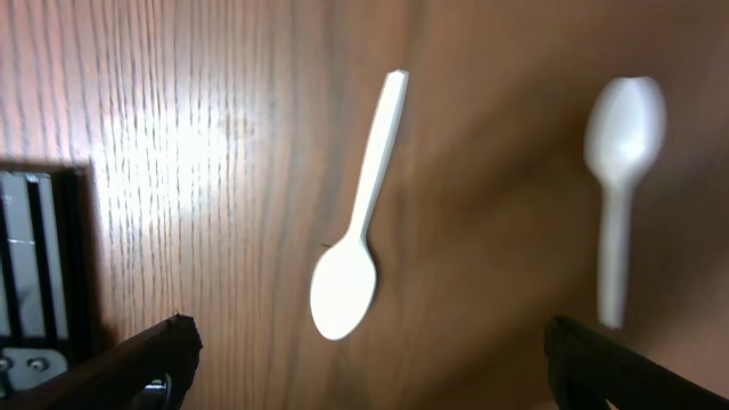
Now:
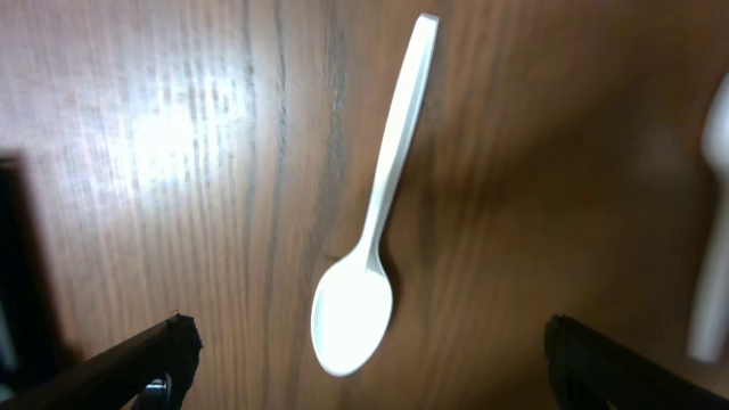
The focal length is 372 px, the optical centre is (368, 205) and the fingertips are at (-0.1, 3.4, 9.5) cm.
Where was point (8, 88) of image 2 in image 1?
[88, 115]
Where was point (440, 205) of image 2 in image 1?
[408, 206]
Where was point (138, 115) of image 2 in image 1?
[186, 136]
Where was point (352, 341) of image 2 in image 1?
[342, 313]
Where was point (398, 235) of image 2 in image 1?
[378, 229]
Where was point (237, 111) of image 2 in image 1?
[260, 133]
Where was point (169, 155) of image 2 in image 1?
[206, 166]
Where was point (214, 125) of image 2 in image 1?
[243, 144]
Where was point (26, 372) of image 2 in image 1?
[73, 345]
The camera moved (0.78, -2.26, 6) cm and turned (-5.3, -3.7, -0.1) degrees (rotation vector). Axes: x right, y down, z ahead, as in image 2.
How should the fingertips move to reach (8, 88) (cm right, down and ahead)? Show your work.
In image 1: (88, 115)
Lens distortion: small
With the camera's turn undone = (88, 115) rotated by (5.3, 3.7, 0.1) degrees = (117, 82)
Shift in x = 117 − 8 = 109 px
Pixels from centre = 117 − 368 = -251 px
Depth = (focal length × move right − pixels from centre × move ahead) / shift = (372 × 0.78 − (-251) × 6) / 109 = (290.16 − (-1506)) / 109 = 1796.16 / 109 = 16.5 cm
Right of the camera ≈ -16.2 cm
Down from the camera ≈ -5.3 cm
Offset = (right, down, depth) − fingertips = (-16.2, -5.3, 16.5) − (-0.1, 3.4, 9.5) = (-16.1, -8.7, 7.0) cm
If I closed now, would that point be between the fingertips? no
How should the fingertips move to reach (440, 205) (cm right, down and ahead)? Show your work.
In image 1: (408, 206)
Lens distortion: small
With the camera's turn undone = (408, 206) rotated by (5.3, 3.7, 0.1) degrees = (433, 171)
Shift in y = 171 − 205 = -34 px
Pixels from centre = 171 − 205 = -34 px
Depth = (focal length × move down − pixels from centre × move ahead) / shift = (372 × (-2.26) − (-34) × 6) / (-34) = (-840.72 − (-204)) / (-34) = -636.72 / (-34) = 18.7 cm
Right of the camera = (x − centre x) × depth / focal length = (440 − 368) × 18.7 / 372 = 3.6 cm
Down from the camera = (y − centre y) × depth / focal length = (205 − 205) × 18.7 / 372 = 0.0 cm
Offset = (right, down, depth) − fingertips = (3.6, 0.0, 18.7) − (-0.1, 3.4, 9.5) = (3.7, -3.4, 9.2) cm
If I closed now, would that point be between the fingertips? no
